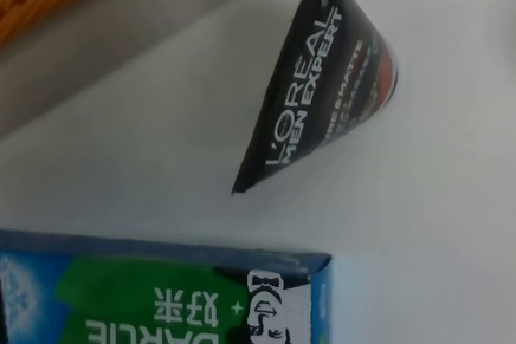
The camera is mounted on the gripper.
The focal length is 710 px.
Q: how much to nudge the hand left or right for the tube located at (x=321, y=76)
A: Right: 0.013 metres
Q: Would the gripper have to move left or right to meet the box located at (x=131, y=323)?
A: Left
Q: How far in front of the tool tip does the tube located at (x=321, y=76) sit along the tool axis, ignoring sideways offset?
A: 0.129 metres
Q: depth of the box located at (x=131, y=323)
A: 0.335 metres
